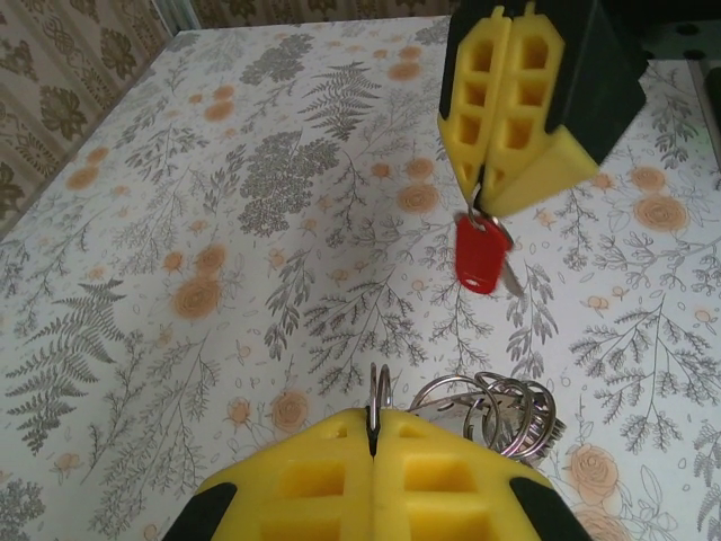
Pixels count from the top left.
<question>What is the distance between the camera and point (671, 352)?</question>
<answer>294 millimeters.</answer>
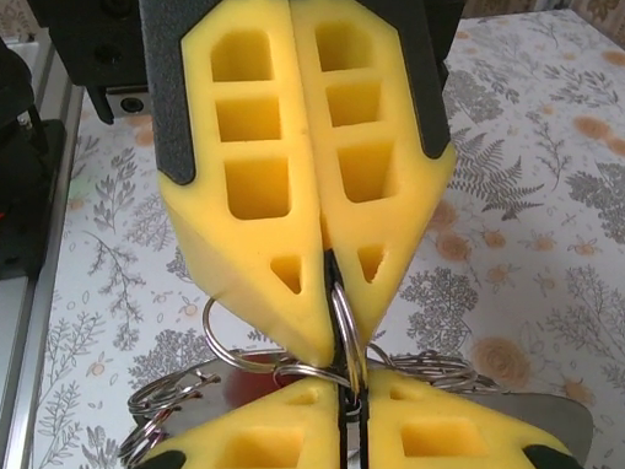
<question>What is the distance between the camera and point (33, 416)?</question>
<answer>324 millimeters.</answer>
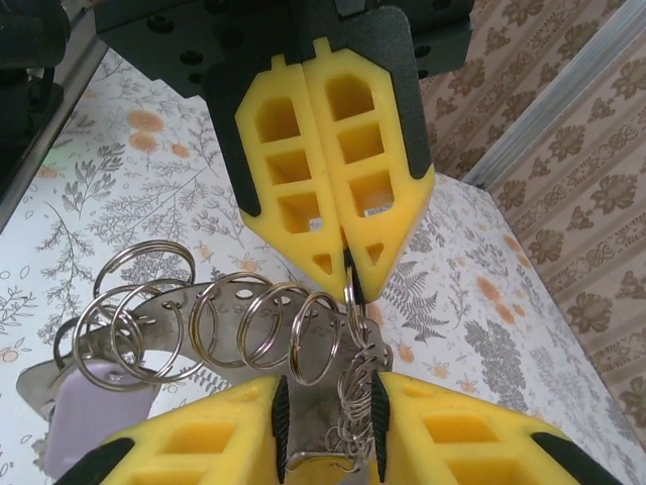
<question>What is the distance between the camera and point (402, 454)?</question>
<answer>63 millimeters.</answer>
